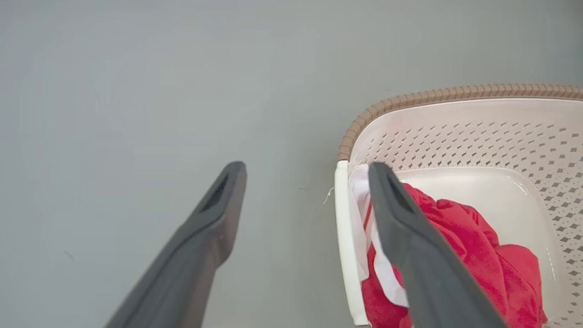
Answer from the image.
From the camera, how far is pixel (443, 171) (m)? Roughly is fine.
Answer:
0.36
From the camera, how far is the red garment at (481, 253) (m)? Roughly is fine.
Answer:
0.24
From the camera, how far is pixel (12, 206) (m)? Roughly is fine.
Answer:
0.39
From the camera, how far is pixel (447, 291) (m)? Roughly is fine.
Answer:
0.06
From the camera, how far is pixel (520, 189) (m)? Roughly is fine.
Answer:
0.38
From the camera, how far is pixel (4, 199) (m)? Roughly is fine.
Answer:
0.39
